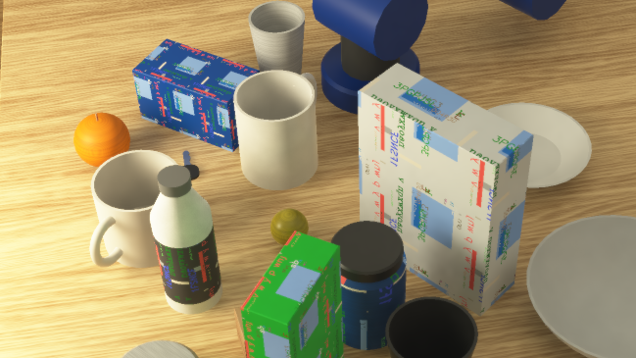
**Which has more distance from the camera: the box located at x=295, y=338 or the ball located at x=287, y=225?**
the ball

**how far between the ball located at x=287, y=225 and the cup located at x=277, y=44
Give it in meters.**
0.248 m

**Depth of the cup located at x=277, y=44 from the viewer? Give it in meters.**
1.298 m

**Is the jar located at x=369, y=281 at less than 2 m from the camera? Reply YES or NO.**
YES

**What is the Euclidean distance between the box located at x=295, y=338 and the jar located at x=369, y=281? Give it in meters.**
0.128 m

